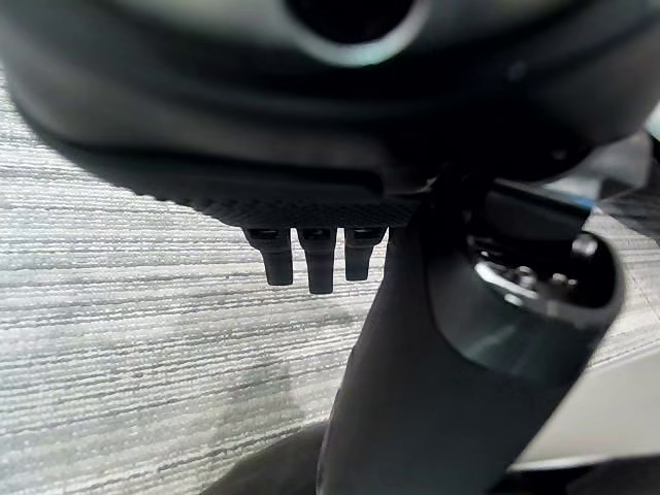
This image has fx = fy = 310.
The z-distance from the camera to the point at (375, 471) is 87 millimeters.
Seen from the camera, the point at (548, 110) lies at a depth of 50 millimeters.
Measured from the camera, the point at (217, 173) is 64 millimeters away.
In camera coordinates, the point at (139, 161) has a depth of 61 millimeters.
